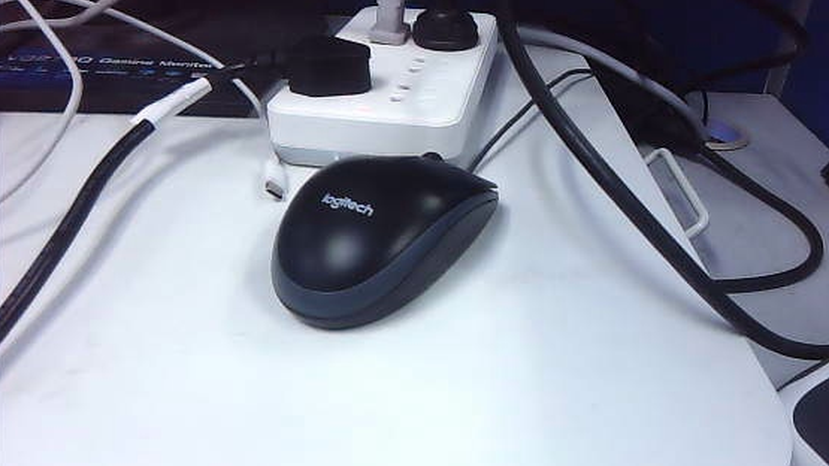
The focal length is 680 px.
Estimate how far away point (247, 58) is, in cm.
39.9
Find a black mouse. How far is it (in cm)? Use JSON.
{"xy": [374, 227], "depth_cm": 22.8}
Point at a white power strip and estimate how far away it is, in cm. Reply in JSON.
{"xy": [417, 109], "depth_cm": 31.2}
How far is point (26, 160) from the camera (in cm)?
30.9
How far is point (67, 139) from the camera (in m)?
0.326
